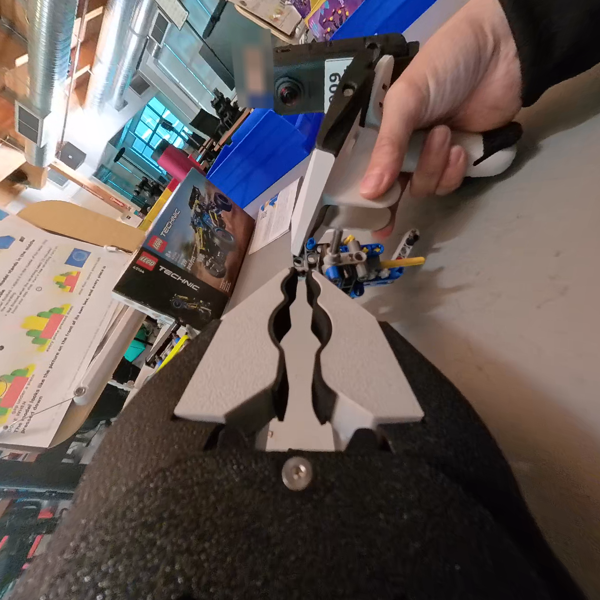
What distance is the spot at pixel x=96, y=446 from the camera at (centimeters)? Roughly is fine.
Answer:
Around 231 centimeters.
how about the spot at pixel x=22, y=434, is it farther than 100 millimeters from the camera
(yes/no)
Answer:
yes
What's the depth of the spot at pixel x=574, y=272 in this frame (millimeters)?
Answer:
That's 126 millimeters.
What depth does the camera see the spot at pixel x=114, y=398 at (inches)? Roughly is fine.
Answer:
That's 63 inches.
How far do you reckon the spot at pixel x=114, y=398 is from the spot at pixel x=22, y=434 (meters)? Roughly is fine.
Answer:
Straight line: 1.61 meters.
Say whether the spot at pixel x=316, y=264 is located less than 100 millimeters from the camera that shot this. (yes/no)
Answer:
no
